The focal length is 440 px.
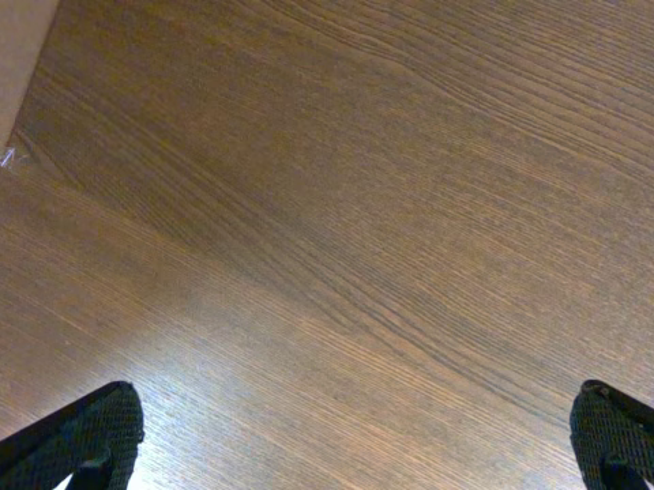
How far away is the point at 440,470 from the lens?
29.9cm

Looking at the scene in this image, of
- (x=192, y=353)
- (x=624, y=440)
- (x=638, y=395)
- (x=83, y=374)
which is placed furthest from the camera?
(x=83, y=374)

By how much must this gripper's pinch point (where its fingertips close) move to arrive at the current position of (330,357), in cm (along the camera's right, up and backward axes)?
(-0.4, -4.6, -22.0)

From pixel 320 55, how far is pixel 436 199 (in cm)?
12.9

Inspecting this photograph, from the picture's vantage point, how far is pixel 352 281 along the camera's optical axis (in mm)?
309

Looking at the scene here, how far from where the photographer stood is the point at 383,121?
0.300 meters

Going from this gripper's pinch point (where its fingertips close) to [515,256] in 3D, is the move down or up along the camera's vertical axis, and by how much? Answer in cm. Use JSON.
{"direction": "up", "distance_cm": 2.6}

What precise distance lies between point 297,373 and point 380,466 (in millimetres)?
88

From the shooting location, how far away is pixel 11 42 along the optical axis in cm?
36.7

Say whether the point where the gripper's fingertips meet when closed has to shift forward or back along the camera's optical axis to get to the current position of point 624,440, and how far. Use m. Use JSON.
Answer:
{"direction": "back", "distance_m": 0.022}

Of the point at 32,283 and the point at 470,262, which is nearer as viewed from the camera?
the point at 470,262

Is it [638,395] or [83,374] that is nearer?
[638,395]

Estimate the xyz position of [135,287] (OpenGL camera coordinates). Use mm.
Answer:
(-146, -33, -350)

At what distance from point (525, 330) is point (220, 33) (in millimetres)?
299

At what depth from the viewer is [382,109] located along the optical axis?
0.984 feet

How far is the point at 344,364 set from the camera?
313 mm

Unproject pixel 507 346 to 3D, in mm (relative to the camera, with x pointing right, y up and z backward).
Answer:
(121, -68, -286)

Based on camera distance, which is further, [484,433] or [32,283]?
[32,283]

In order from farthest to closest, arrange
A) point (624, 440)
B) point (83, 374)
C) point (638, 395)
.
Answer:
1. point (83, 374)
2. point (638, 395)
3. point (624, 440)

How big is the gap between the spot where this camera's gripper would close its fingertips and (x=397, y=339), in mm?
215

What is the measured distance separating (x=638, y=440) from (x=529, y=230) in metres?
0.229

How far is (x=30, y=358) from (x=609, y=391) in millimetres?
422

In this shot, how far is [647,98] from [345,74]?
19.5 centimetres

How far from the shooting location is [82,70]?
35.4 cm

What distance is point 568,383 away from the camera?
0.277 meters

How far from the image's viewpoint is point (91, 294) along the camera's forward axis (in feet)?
1.178

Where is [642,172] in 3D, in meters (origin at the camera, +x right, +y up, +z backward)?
(0.199, 0.046, -0.262)
